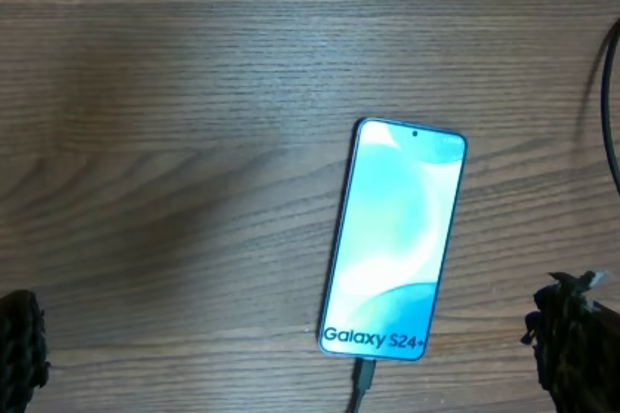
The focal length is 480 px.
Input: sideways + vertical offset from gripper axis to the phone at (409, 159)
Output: 8.6 cm right; 7.1 cm down.
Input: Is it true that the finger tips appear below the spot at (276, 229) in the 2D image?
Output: Yes.
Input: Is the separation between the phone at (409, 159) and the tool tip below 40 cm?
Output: Yes.
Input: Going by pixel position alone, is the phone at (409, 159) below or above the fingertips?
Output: Above.
